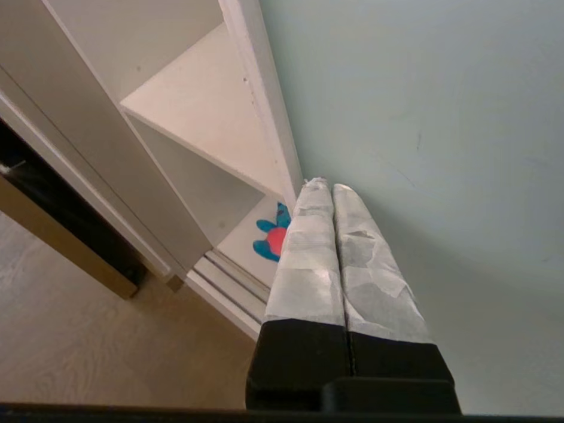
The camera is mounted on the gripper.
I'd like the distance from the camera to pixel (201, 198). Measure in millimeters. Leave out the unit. 788
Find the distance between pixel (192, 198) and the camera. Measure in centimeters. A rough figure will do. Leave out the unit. 77
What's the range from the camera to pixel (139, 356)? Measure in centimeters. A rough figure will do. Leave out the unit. 96
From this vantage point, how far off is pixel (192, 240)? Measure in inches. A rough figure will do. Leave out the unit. 33
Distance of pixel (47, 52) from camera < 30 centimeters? No.
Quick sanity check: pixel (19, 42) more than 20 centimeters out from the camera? Yes.
